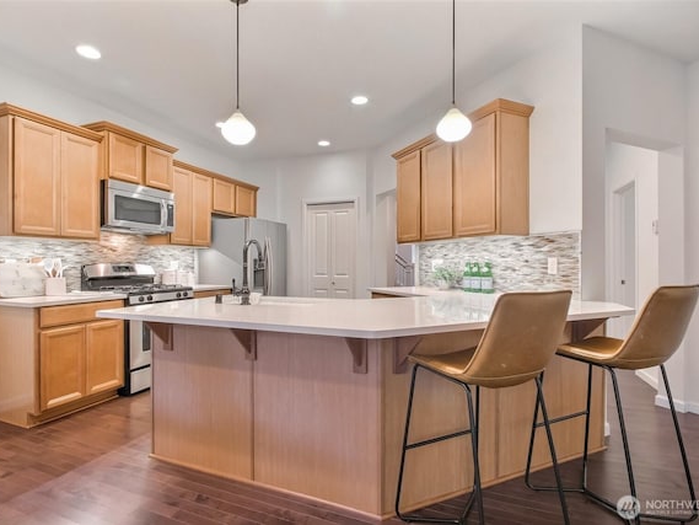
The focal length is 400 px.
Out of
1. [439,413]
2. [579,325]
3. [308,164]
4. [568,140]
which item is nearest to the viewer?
[439,413]

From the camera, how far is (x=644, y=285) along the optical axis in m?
4.10

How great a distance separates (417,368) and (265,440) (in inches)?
34.6

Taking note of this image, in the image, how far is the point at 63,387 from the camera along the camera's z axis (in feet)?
9.51

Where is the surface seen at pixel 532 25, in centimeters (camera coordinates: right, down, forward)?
(123, -160, 275)

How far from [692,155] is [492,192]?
1.62 meters

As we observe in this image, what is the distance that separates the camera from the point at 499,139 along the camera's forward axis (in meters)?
3.06

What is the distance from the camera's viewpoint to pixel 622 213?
4763 mm

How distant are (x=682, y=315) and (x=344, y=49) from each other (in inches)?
104

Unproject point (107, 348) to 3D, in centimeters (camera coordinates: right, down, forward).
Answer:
(-200, 71, 326)

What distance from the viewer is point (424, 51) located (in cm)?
305

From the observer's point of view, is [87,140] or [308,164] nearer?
[87,140]

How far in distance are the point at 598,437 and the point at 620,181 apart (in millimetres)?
3214

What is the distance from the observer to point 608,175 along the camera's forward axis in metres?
4.94

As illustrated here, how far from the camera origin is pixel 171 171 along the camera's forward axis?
14.2ft

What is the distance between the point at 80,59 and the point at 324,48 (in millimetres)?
1903

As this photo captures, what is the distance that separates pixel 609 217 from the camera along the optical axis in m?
4.79

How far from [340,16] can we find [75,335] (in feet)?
9.80

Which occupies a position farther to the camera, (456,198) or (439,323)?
(456,198)

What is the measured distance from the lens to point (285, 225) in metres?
5.98

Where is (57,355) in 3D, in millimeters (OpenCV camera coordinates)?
(-2133, 681, 2867)

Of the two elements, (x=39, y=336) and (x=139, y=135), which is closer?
(x=39, y=336)

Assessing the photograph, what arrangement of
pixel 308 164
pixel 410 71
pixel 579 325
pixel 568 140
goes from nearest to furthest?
pixel 579 325 → pixel 568 140 → pixel 410 71 → pixel 308 164
